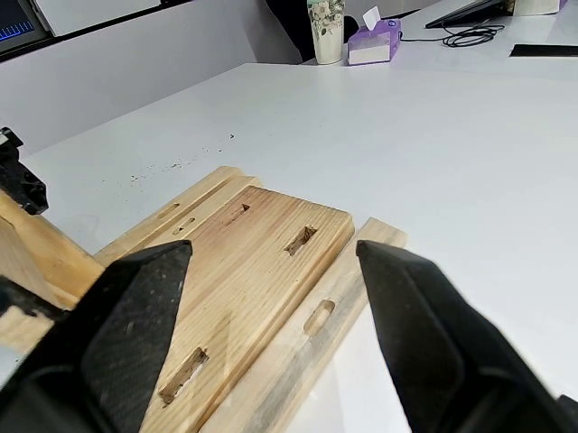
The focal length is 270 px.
Judging by eye, the board at (244, 262) is 21.5 cm from the camera.
The spot at (112, 197) appears at a camera distance of 42.8 cm.
The spot at (41, 248) appears at a camera distance of 16.2 cm.
Seen from the camera, of the spot at (318, 280) and the spot at (256, 382) the further one is the spot at (318, 280).
The estimated depth of the spot at (93, 212) from the camera is 40.5 cm.
The camera sees the spot at (208, 330) at a depth of 17.8 cm.
The camera is separated from the spot at (283, 170) by 37.2 cm.
Between the board at (244, 262) and the spot at (112, 197), the distance is 32.6 cm.
